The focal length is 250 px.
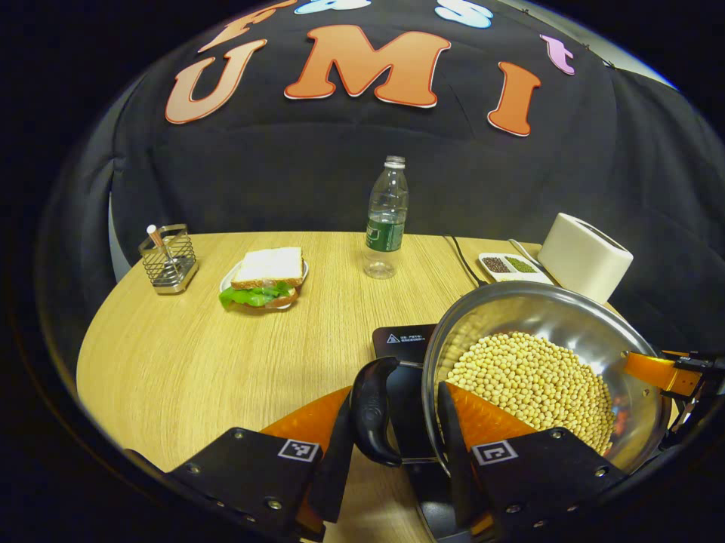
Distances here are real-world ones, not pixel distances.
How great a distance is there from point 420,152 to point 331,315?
0.485 meters

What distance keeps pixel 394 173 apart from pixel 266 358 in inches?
13.91

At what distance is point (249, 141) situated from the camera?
49.1cm

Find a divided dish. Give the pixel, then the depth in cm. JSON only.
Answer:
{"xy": [516, 265], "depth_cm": 47.2}

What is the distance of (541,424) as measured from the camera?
0.390 ft

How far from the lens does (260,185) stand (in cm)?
56.7

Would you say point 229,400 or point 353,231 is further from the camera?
point 353,231

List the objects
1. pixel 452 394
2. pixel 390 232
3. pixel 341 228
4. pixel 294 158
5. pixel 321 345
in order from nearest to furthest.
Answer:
pixel 452 394 → pixel 321 345 → pixel 390 232 → pixel 294 158 → pixel 341 228

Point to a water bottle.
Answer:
(386, 219)

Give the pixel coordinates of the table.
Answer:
[187,363]

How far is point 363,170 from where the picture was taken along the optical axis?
557mm

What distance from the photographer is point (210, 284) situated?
38.8 cm

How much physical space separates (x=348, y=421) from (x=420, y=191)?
1.993 ft

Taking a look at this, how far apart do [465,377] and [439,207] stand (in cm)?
55.0

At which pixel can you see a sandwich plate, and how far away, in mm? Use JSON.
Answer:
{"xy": [265, 279], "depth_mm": 343}

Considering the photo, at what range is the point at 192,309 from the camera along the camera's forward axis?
328mm

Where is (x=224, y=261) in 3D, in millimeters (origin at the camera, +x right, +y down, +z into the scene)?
(-295, -26, 454)

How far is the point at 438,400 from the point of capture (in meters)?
0.116

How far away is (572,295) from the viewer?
0.193 meters

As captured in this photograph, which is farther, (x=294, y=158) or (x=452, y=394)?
(x=294, y=158)

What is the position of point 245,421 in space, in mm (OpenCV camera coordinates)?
(-135, 178, 188)

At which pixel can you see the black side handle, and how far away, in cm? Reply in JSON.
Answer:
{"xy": [374, 410], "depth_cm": 10.5}

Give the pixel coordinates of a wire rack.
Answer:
(169, 258)
